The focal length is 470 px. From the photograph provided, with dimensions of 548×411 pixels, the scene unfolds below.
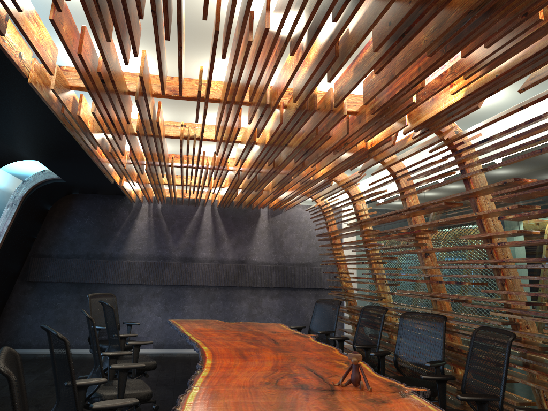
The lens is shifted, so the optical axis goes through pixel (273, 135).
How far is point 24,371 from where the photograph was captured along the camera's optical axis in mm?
7325

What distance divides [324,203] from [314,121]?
15.9ft

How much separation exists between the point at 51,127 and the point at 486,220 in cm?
452

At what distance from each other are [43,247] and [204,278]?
3.26 meters

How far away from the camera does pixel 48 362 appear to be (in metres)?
8.12

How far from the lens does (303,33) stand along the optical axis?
104 inches

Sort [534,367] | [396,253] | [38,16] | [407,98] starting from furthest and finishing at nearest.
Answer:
1. [396,253]
2. [534,367]
3. [407,98]
4. [38,16]

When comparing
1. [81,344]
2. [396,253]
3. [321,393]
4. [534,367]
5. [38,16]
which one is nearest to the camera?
[38,16]

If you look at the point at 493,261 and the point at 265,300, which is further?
the point at 265,300

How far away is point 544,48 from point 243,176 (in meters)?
4.71

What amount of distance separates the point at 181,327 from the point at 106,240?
3697mm

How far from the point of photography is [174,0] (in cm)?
355

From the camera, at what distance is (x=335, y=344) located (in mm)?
6851

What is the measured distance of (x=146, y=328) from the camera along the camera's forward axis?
9339 millimetres

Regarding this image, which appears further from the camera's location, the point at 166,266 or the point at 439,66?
the point at 166,266

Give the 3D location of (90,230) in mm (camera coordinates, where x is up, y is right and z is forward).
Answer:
(-1967, -3773, 9633)

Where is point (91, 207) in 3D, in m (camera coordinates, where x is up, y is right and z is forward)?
(-1.51, -3.79, 9.76)

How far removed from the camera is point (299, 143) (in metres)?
4.93

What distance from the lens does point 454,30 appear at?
103 inches

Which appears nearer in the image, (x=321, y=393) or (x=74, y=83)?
(x=321, y=393)

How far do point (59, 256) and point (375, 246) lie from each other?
20.9ft

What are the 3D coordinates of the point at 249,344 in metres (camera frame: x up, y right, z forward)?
(-2.36, -0.27, 5.30)

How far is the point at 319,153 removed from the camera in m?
5.42
